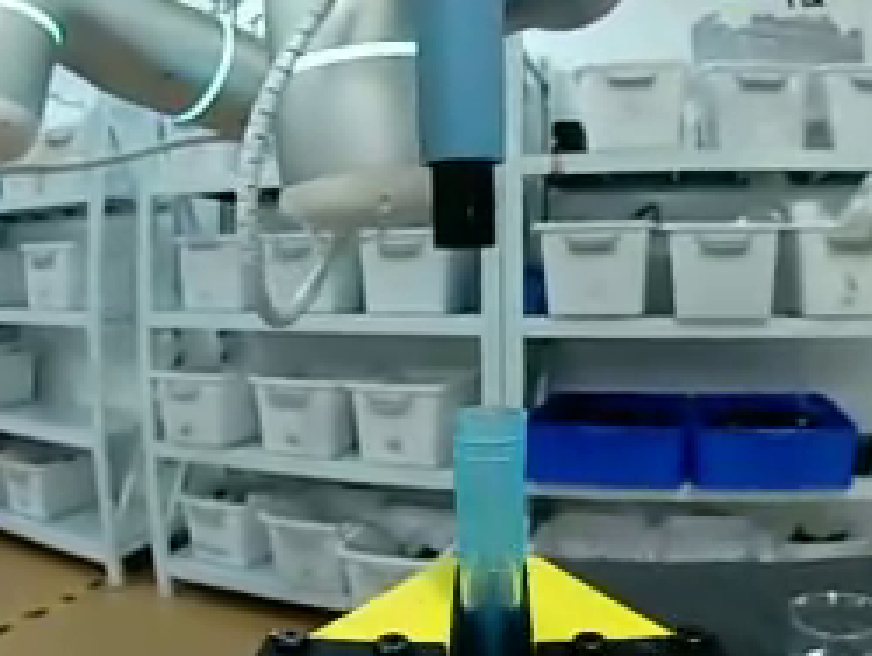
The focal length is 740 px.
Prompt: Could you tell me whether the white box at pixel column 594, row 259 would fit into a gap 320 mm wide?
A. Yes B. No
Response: A

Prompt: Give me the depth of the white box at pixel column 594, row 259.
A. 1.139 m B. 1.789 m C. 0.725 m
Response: B

